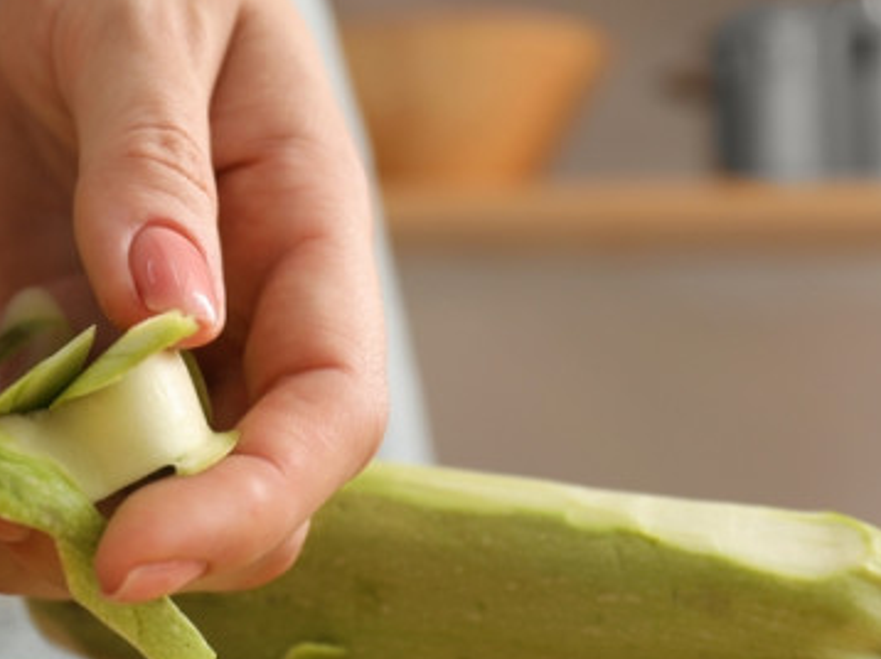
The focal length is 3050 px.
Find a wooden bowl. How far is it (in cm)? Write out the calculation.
Pixel: (471, 92)
Endpoints: (360, 102), (596, 79)
Size in the image = √((596 - 360)² + (102 - 79)²) = 237 px
Real size ≈ 15.2 cm
Depth = focal length · real size / size in the image = 3050 · 15.2 / 237 = 195.6 cm
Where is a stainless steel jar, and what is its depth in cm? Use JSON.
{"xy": [850, 89], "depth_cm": 194.5}
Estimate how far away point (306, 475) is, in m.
0.708
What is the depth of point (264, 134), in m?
0.816
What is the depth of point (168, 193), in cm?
73.2
